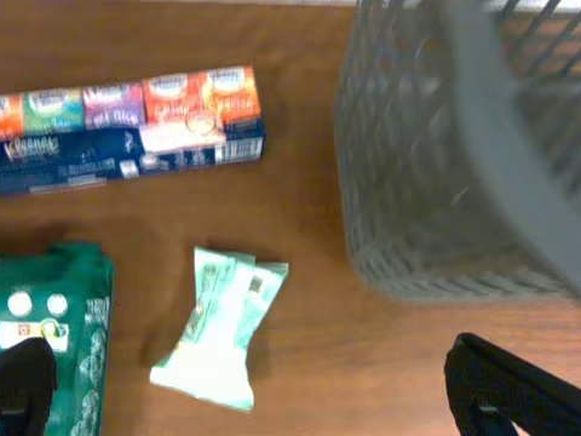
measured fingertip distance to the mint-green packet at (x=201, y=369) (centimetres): 24
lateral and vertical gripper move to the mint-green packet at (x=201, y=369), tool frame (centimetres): 4 left and 17 down
